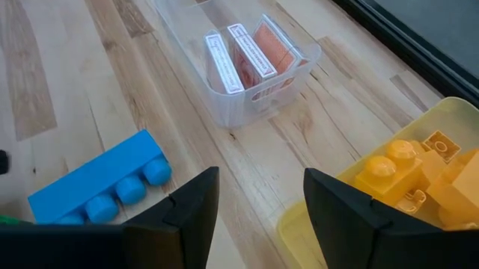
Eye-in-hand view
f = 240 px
Prompt: Work out how far the gripper fingertips are from the yellow bin located at x=451, y=118. Reply in plain English.
Response: The fingertips are 29.0 centimeters from the yellow bin located at x=451, y=118.

Prompt: For the fingers to point straight at the large blue plastic brick located at x=75, y=201, how much horizontal and vertical travel is needed? Reply in plain English.
Response: Move 17.0 centimeters to the left and 8.6 centimeters down.

Prompt: The large blue plastic brick located at x=75, y=201: how far in front of the fingers, along the direction the hand points? Reply in plain English.
Response: Something like 10.2 centimeters.

